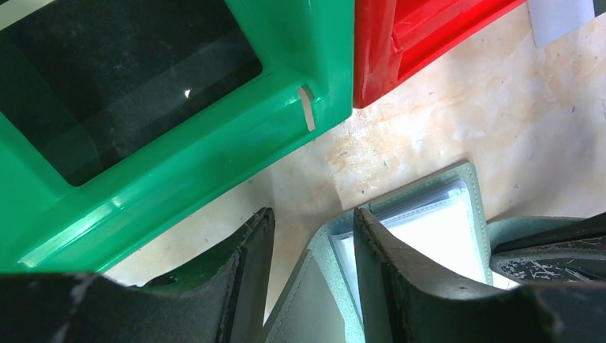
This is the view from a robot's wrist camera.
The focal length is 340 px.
Taking depth into account, what's the distance between the white card @ (571, 7) and the point at (233, 42)? [inches] Return JSON.
=> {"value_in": 6.5}
Is the white card @ (571, 7) farther from the camera than the point at (304, 10), or is it the other way around? Return JSON.
=> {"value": "white card @ (571, 7)"}
how far apart the point at (334, 270) and the point at (372, 31)
[inches] Return JSON.
=> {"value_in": 4.7}
The point at (233, 42) and the point at (345, 253): which of them is farther from the lens? Return JSON.
=> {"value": "point at (345, 253)"}
